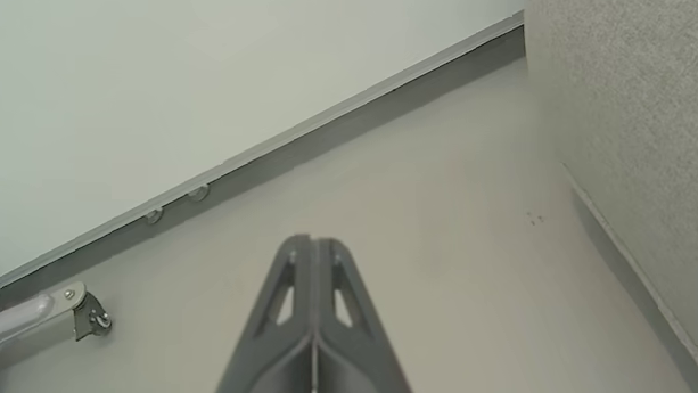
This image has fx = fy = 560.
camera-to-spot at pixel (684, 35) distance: 268 mm
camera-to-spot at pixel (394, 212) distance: 697 mm
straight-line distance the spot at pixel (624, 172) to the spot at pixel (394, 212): 371 mm
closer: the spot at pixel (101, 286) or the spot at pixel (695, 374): The spot at pixel (695, 374)
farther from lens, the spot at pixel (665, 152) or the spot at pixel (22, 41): The spot at pixel (22, 41)
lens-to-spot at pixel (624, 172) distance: 342 mm
